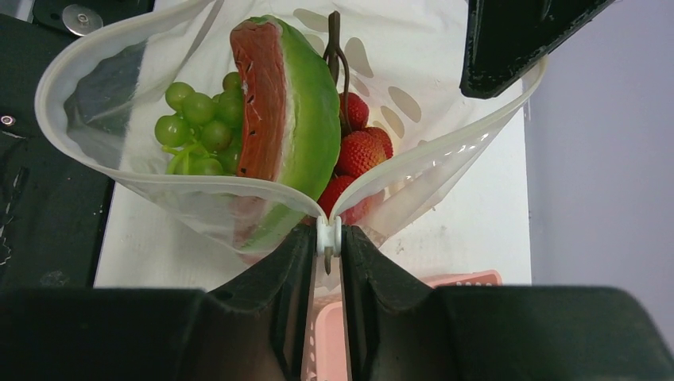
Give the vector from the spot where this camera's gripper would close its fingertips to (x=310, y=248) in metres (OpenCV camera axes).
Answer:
(-0.005, 0.002, -0.028)

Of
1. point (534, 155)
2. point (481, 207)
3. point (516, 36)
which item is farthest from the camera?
point (534, 155)

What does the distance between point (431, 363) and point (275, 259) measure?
68 millimetres

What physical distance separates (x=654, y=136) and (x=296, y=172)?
706 mm

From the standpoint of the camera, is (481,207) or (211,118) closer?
(211,118)

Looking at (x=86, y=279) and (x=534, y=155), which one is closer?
(x=86, y=279)

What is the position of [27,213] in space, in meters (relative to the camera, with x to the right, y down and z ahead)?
(-0.243, 0.018, 0.269)

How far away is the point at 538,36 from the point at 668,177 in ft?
2.107

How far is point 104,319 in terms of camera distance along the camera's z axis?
3.2cm

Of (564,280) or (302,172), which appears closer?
(302,172)

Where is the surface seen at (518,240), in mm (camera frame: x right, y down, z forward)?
(353, 96, 657)

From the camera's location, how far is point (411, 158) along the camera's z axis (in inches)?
5.74

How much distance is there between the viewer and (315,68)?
6.64 inches

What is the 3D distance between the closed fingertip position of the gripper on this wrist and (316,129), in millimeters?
48

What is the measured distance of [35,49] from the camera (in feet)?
0.934

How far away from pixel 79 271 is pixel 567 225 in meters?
0.773

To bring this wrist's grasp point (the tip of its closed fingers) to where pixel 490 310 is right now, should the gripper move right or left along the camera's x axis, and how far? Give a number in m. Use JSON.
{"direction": "right", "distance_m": 0.018}

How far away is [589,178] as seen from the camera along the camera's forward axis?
2.136ft

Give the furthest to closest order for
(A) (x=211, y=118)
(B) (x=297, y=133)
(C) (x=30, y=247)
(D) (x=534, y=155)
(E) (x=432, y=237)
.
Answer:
(D) (x=534, y=155) > (E) (x=432, y=237) > (C) (x=30, y=247) > (A) (x=211, y=118) > (B) (x=297, y=133)

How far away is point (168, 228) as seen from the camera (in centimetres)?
32.6

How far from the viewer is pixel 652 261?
0.551 meters

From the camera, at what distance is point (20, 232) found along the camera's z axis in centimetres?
26.6

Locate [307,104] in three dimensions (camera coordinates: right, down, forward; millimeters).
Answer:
(-12, -40, 159)

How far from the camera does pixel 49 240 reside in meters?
0.275

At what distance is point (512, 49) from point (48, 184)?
1.115 feet

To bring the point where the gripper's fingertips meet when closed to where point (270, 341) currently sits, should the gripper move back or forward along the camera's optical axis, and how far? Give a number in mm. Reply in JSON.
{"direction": "back", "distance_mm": 88}

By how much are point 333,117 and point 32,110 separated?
0.270 m
